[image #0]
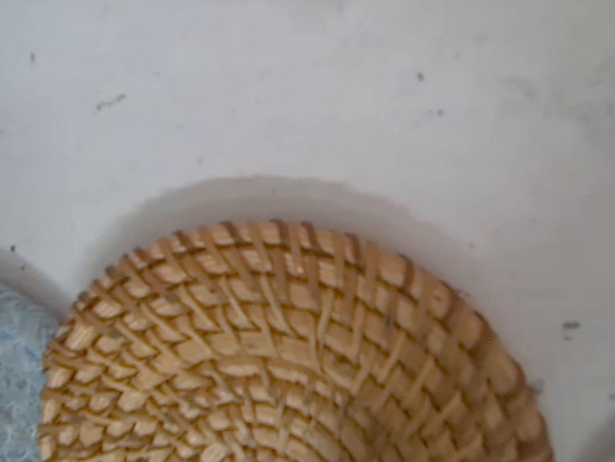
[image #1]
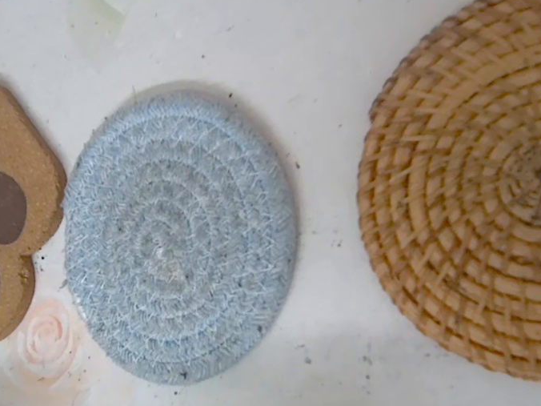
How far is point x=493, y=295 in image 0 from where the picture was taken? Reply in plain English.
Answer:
Close to 9.0 cm.
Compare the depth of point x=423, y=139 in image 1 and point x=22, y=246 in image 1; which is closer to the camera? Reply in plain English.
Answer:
Pretty sure it's point x=423, y=139 in image 1.
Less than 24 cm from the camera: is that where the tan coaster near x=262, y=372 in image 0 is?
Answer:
Yes
